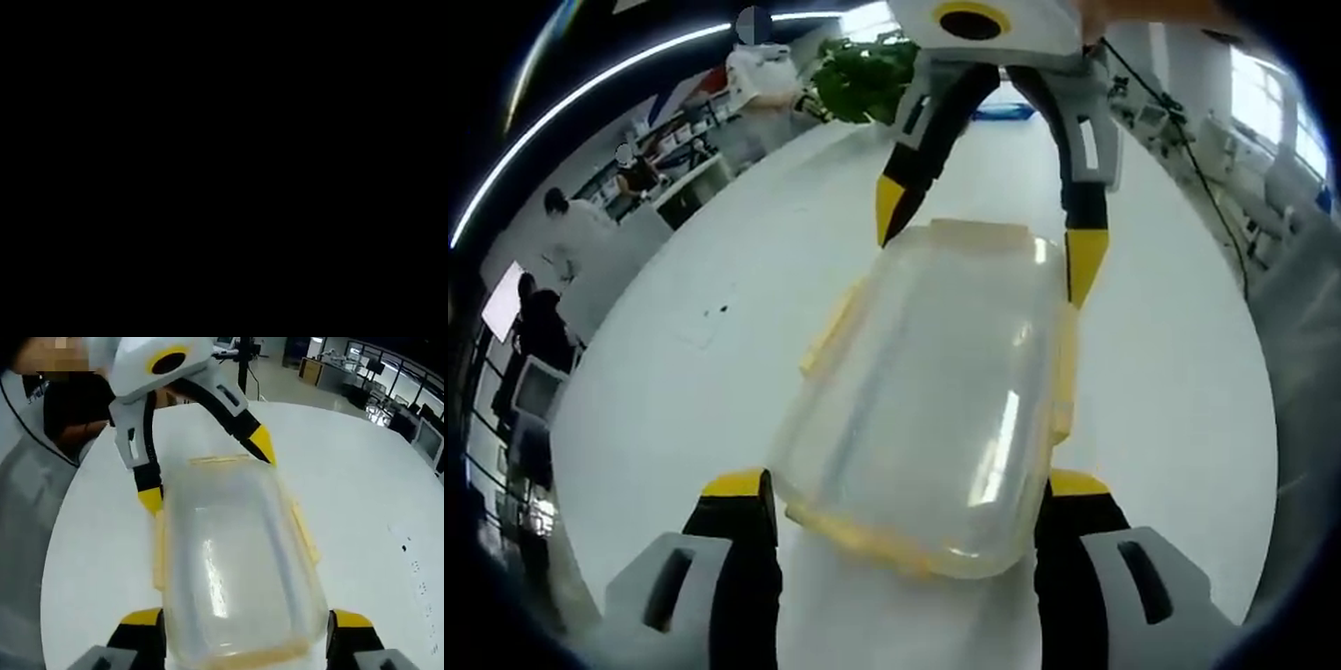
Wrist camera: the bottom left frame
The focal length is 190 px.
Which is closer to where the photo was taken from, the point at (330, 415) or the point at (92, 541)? the point at (92, 541)
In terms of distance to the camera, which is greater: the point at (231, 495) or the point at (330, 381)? the point at (330, 381)
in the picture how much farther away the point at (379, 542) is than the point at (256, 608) 6.3 cm
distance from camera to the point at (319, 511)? 23.0 cm
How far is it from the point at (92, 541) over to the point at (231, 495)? 19.8 cm
